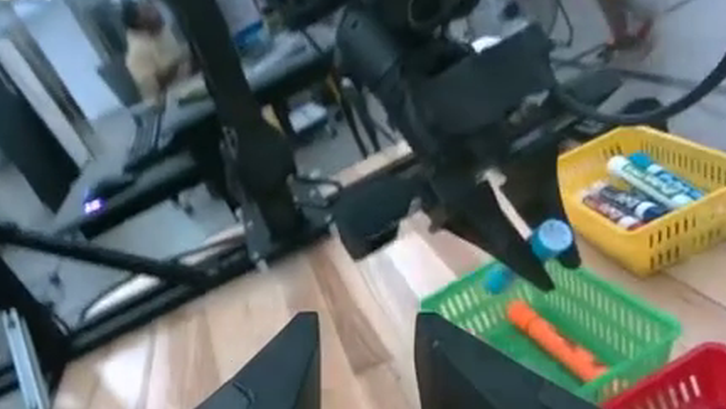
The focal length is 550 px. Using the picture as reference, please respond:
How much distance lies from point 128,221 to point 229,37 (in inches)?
27.09

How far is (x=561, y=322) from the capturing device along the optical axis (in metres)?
0.44

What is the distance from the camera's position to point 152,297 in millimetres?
737

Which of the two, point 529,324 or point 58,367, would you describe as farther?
point 58,367

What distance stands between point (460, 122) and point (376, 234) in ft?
0.25

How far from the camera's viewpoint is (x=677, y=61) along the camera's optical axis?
283.4 cm

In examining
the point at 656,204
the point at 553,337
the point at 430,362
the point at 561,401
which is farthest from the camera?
the point at 656,204

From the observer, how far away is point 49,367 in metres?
0.68

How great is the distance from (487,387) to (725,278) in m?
0.43

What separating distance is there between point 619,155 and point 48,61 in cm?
376.7

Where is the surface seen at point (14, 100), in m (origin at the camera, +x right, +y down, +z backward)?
(-2.324, -0.699, -3.468)

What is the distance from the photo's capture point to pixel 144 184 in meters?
1.11

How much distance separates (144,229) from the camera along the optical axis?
1.14m

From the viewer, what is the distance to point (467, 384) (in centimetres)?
7.6

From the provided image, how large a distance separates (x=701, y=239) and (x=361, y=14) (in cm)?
31.9

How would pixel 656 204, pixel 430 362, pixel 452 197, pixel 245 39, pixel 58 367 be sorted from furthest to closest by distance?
pixel 245 39
pixel 58 367
pixel 656 204
pixel 452 197
pixel 430 362

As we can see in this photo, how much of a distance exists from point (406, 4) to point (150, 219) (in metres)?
0.98

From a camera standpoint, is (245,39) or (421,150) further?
(245,39)

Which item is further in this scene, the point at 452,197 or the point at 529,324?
the point at 529,324

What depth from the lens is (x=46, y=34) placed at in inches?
131.68

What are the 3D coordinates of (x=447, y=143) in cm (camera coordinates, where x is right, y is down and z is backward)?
(4.6, -3.3, -31.2)

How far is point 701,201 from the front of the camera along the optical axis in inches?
16.66

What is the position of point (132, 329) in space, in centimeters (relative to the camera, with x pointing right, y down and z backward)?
(-31.7, 17.1, -71.4)
